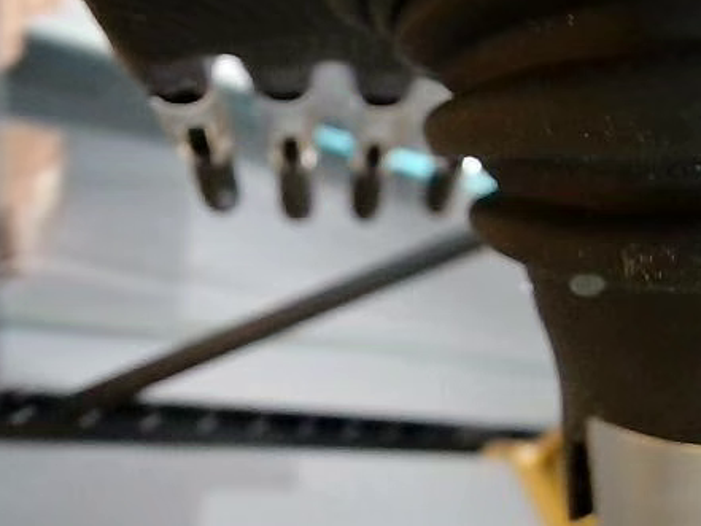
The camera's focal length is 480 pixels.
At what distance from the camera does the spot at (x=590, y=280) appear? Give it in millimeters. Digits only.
94

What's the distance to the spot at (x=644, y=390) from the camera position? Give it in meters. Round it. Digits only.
0.10

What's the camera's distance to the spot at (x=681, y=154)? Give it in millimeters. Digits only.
75

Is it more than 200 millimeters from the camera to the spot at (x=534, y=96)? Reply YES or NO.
NO.

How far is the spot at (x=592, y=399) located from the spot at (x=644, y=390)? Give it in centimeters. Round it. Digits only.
1

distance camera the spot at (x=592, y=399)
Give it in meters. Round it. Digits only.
0.11

